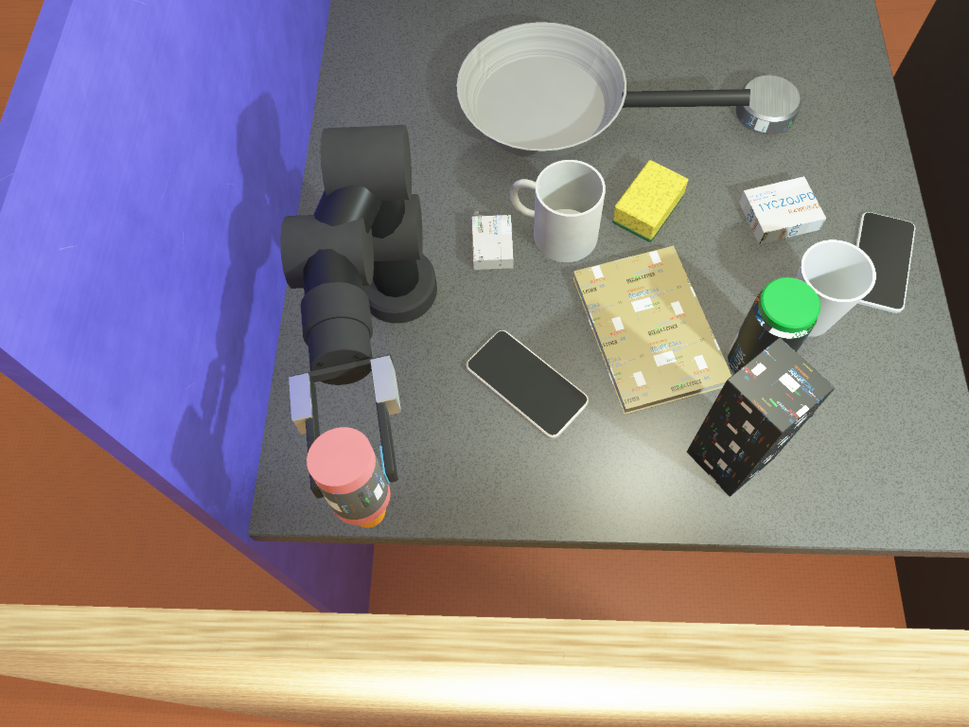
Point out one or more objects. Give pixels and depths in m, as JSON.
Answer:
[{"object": "can", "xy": [770, 105], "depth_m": 1.152}, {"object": "phone", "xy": [887, 258], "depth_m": 1.071}]

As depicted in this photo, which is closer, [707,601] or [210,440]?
[210,440]

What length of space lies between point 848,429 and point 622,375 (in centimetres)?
27.3

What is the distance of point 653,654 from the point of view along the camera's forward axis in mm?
371

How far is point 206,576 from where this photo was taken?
5.820 ft

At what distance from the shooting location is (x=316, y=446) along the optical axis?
666mm

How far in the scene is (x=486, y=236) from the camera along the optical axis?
3.568 feet

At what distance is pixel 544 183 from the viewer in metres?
1.054

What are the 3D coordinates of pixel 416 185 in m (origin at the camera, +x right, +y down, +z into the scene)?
(-0.095, -0.249, 1.157)

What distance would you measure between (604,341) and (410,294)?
9.80 inches

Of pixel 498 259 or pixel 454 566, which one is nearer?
pixel 498 259

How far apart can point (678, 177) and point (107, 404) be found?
2.541 ft

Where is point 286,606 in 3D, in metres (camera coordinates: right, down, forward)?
(-0.417, 0.511, 1.742)

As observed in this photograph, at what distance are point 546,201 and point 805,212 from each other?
33.9 centimetres

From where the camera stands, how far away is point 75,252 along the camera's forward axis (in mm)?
574

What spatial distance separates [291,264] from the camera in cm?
82.6

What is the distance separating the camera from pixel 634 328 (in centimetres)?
102.8

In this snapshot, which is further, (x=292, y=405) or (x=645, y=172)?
(x=645, y=172)
